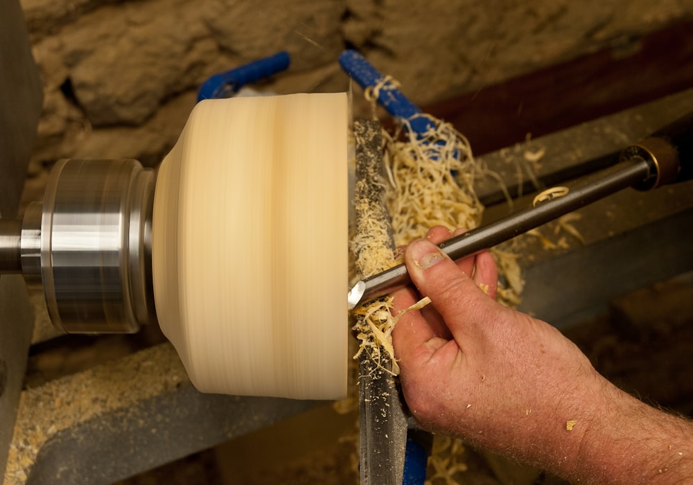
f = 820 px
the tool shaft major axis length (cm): 19.8
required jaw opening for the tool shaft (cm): 1.3
